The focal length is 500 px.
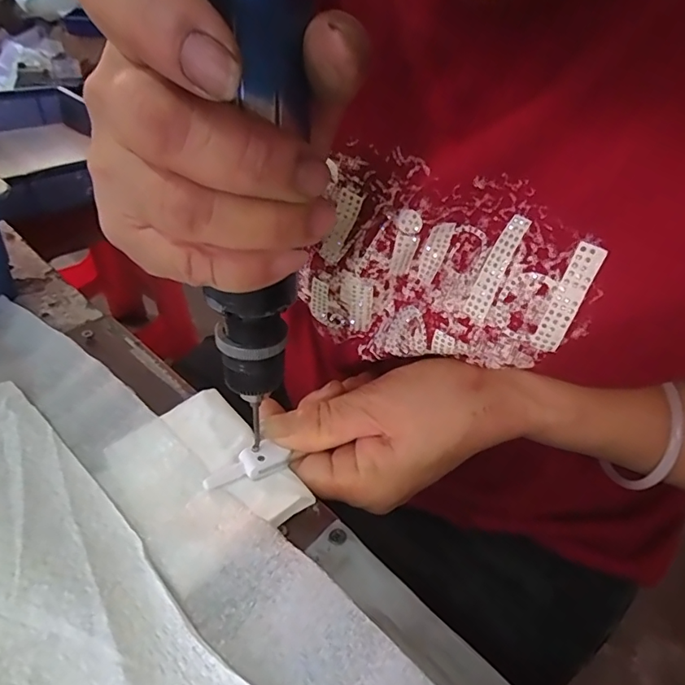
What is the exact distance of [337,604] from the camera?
0.156m

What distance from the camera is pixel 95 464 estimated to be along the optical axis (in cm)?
23.0

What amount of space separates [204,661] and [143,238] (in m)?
0.138

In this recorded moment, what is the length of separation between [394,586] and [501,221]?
0.147m

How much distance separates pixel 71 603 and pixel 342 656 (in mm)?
102

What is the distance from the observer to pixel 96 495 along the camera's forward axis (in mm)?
217

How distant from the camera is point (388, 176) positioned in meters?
0.217

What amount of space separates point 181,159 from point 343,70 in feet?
0.153

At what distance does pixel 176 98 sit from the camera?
0.119 meters

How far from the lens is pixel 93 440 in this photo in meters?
0.239

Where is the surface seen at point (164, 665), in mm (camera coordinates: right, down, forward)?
(-58, 106, 163)

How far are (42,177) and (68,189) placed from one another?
0.126 ft

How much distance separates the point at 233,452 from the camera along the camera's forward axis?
23.8cm

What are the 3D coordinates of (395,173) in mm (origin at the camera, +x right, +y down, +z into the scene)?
(23, -73, 215)

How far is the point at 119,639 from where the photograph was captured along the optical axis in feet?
0.555

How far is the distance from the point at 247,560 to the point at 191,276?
0.347 feet

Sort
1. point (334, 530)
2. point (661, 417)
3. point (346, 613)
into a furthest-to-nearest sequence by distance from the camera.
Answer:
point (661, 417), point (334, 530), point (346, 613)

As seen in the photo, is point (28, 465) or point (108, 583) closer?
point (108, 583)

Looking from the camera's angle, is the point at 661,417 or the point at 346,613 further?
the point at 661,417

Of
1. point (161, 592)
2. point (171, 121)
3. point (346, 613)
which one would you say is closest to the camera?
point (171, 121)

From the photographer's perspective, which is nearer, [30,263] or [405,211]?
[405,211]

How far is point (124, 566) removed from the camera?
0.193 meters

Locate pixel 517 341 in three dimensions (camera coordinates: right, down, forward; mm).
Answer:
(69, 0, 197)
